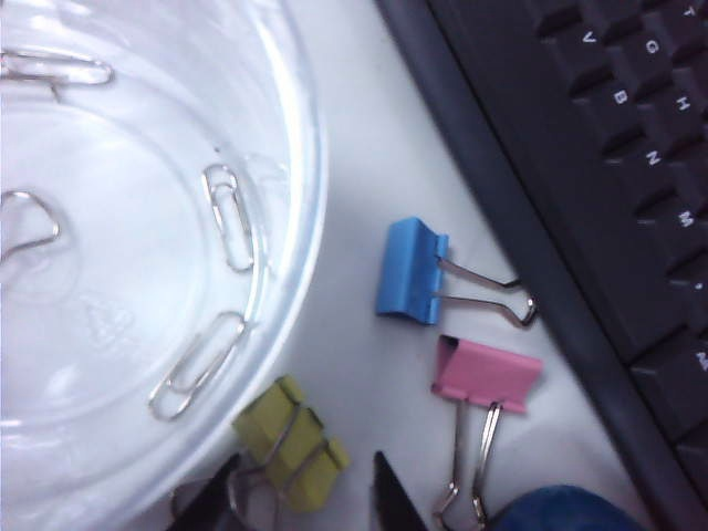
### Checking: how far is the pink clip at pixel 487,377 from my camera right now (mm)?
Approximately 132 mm.

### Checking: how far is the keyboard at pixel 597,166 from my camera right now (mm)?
Approximately 138 mm.

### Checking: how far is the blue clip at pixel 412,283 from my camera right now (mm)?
Approximately 128 mm.

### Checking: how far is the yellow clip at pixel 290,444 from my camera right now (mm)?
Approximately 111 mm.

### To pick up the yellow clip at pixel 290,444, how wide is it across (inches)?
Approximately 0.7 in.

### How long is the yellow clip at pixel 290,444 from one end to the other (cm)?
Approximately 2.7 cm.

